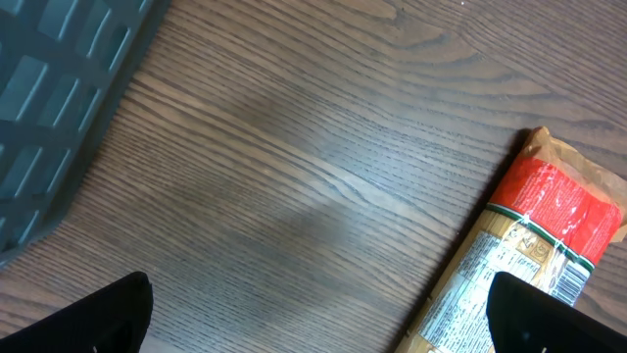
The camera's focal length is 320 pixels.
- What's the horizontal offset of the packet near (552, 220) from the tool tip in this view?
- 154 mm right
- What's the horizontal offset of the barcode from the tool tip in this view?
- 166 mm right
- Based on the hand-eye camera, up or down to aim at the barcode?
- down
- What's the along-axis gap between the gripper tips and the barcode?
- about 83 mm
